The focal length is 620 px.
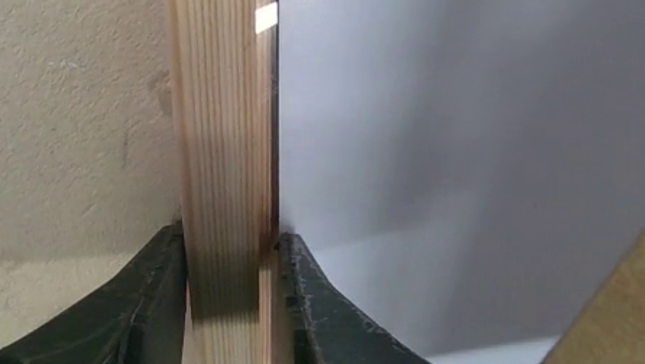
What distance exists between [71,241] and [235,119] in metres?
0.052

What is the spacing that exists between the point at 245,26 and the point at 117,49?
2.6 cm

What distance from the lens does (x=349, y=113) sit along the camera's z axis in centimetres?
13.9

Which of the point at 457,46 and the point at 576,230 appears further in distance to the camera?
the point at 576,230

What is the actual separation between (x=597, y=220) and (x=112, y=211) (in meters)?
0.129

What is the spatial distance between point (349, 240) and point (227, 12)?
7.0 centimetres

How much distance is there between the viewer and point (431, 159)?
15.2 cm

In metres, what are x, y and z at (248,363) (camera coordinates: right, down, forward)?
(-0.021, 0.049, 0.171)

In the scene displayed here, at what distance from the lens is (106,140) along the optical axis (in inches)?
5.15

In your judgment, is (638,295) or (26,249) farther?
(638,295)

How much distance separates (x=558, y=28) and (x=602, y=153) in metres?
0.040

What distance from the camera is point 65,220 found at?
139mm

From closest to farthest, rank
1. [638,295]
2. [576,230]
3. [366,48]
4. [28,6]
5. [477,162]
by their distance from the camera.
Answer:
[28,6]
[366,48]
[477,162]
[576,230]
[638,295]

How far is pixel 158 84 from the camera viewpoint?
12.6cm

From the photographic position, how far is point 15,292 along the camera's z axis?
147 mm

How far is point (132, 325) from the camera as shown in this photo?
0.087 metres

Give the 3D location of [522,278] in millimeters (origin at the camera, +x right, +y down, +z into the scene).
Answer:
(56, 27, 184)

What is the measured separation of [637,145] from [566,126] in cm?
2.3

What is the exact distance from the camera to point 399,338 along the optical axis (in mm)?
187

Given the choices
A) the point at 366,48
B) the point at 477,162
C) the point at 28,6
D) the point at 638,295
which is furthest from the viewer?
the point at 638,295

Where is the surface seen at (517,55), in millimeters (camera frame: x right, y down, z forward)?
(43, -28, 141)

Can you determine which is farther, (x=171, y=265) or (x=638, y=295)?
(x=638, y=295)

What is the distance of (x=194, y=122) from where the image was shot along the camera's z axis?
12.6 centimetres
